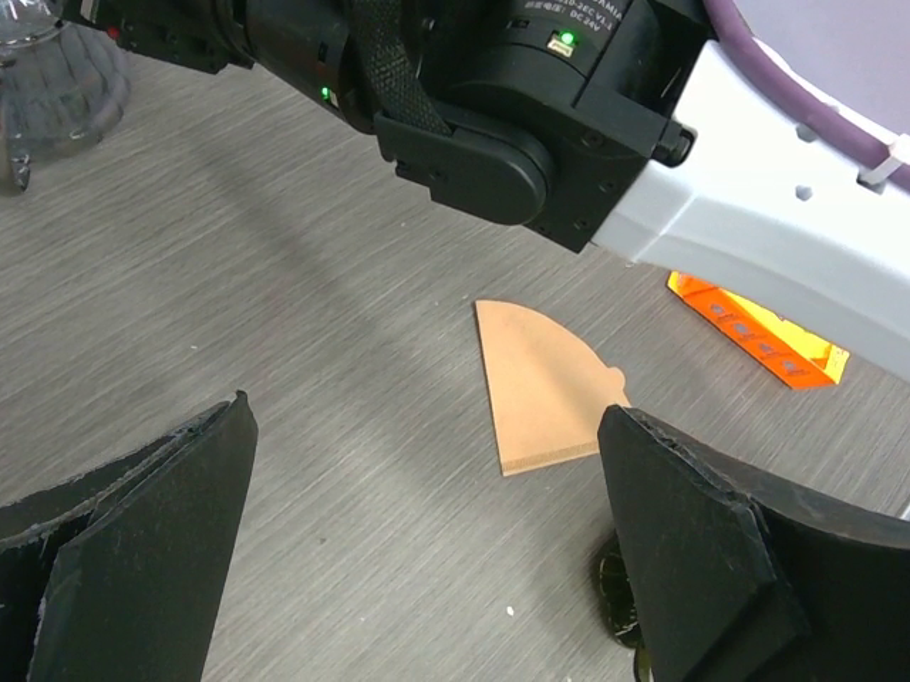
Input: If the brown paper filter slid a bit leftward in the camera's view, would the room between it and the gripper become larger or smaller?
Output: smaller
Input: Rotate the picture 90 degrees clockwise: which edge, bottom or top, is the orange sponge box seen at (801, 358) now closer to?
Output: bottom
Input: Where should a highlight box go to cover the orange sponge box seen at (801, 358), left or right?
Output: right
